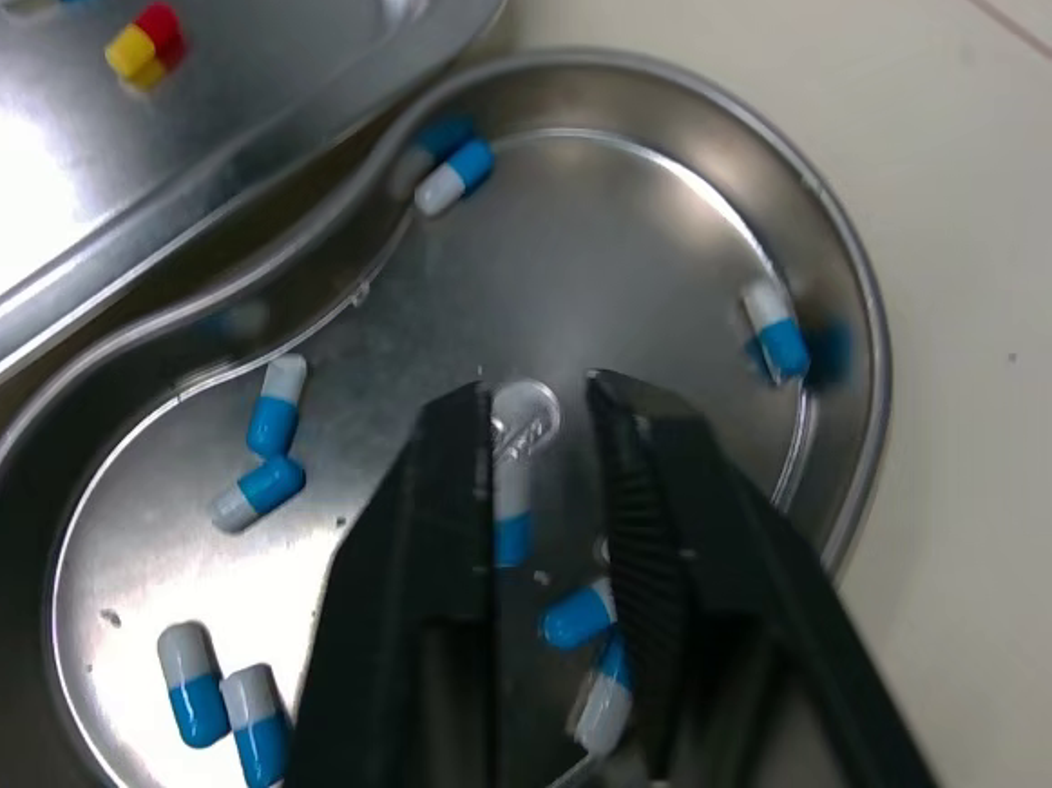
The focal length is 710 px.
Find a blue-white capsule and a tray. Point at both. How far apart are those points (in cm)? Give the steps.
Blue-white capsule: pixel (277, 406), depth ≈ 13.1 cm
Tray: pixel (643, 194), depth ≈ 15.5 cm
Offset across the image ≈ 8.6 cm
Depth offset = 15.5 − 13.1 = 2.4 cm
Distance = √(offset across the image² + depth offset²) = √(8.6² + 2.4²) = 8.9 cm
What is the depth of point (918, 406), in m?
0.146
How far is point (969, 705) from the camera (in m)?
0.127
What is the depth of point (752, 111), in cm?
14.7
